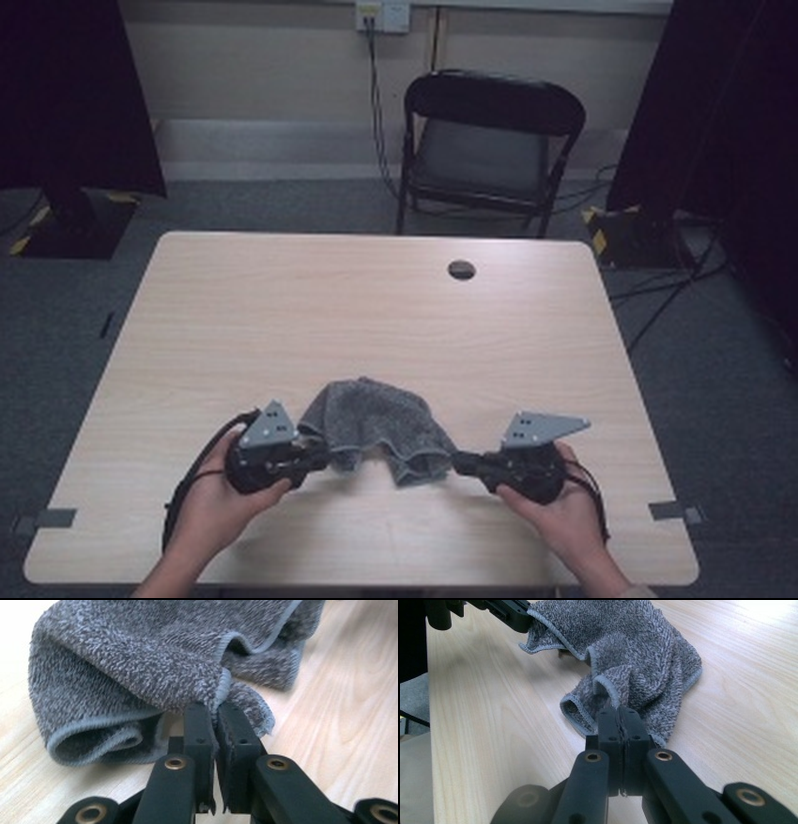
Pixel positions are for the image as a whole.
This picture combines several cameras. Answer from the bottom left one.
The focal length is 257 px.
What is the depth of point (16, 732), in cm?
15.2
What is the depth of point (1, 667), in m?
0.177
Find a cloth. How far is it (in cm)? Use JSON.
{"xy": [143, 653], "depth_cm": 11.6}
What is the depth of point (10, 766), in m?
0.140
